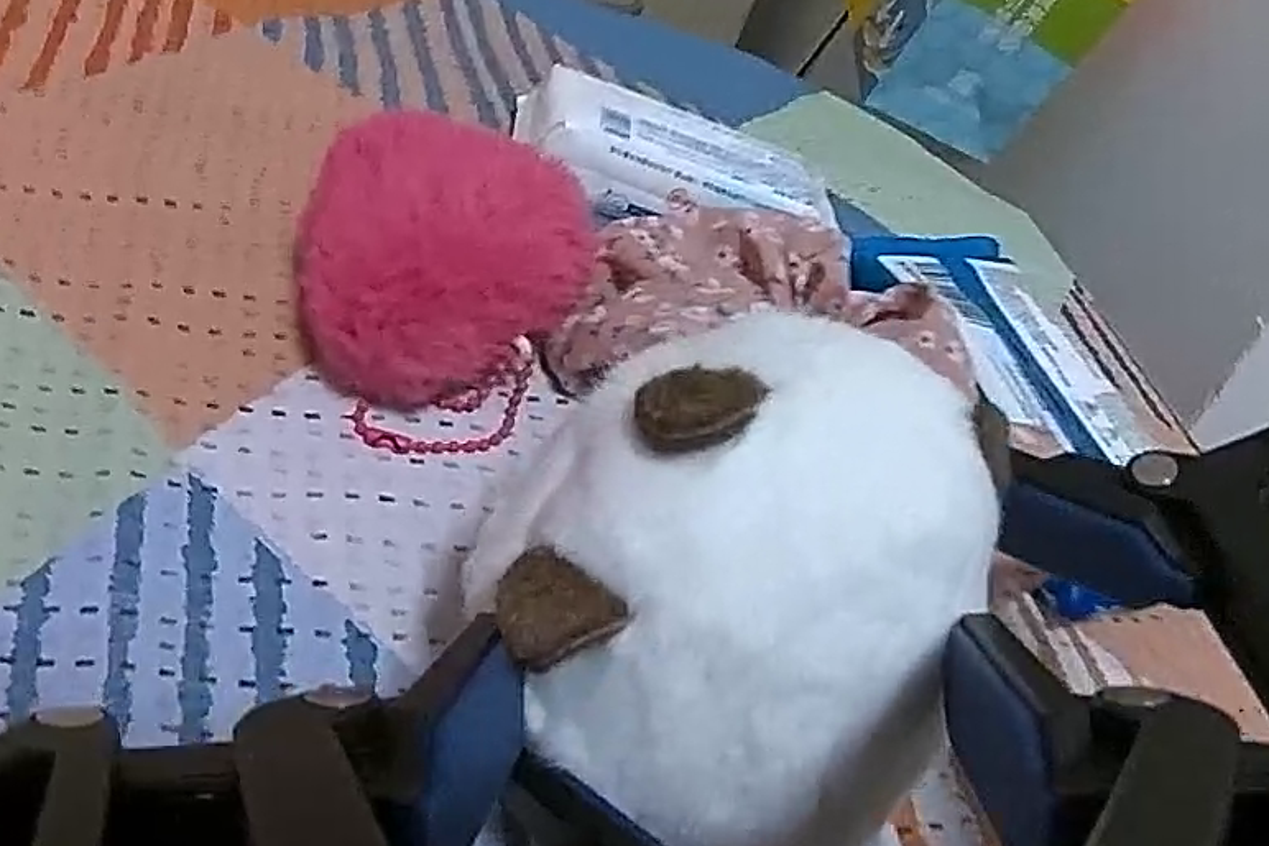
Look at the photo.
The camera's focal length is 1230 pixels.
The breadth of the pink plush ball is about 0.055 m.
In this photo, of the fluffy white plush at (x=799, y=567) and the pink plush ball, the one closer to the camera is the fluffy white plush.
